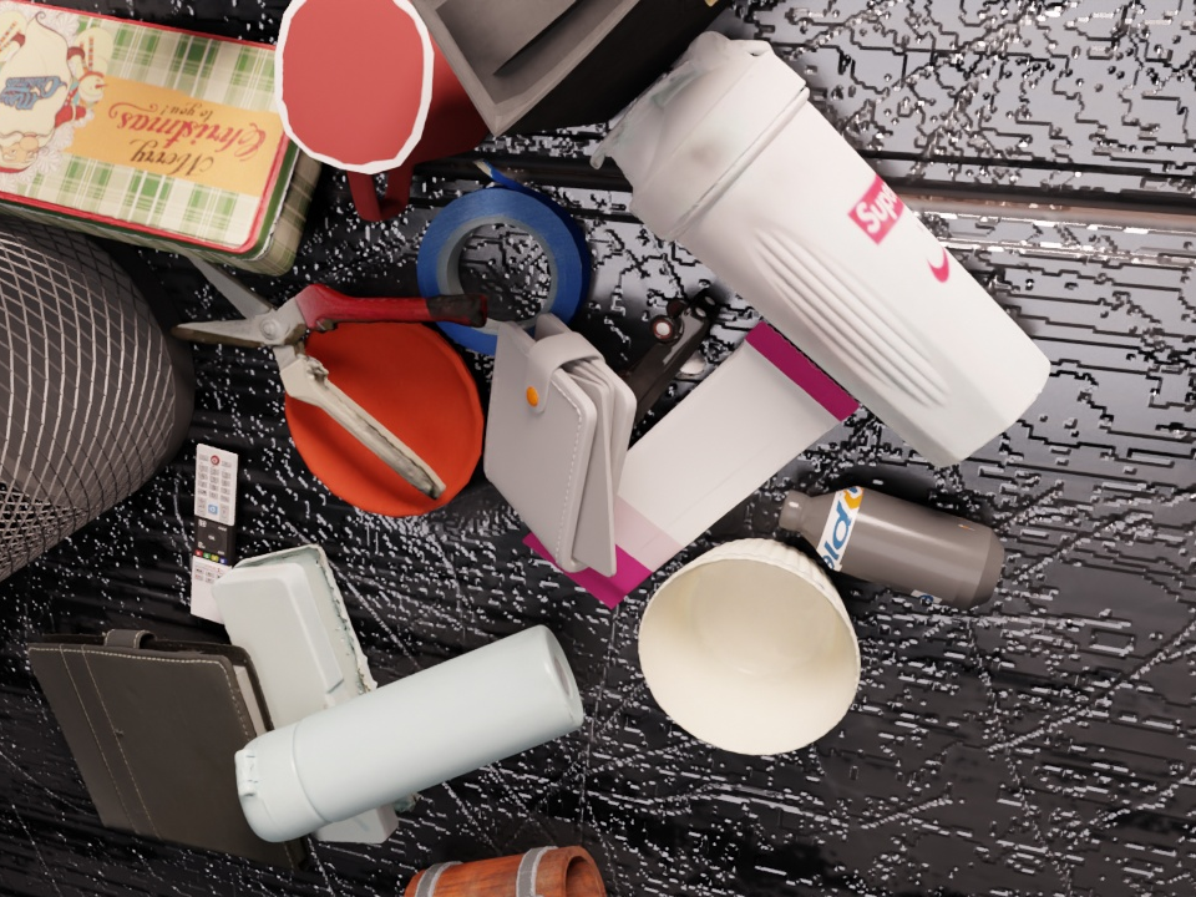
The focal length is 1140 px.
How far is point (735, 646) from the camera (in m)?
0.59
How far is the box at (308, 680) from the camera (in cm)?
74.0
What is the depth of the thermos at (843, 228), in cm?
53.3
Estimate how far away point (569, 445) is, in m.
0.57
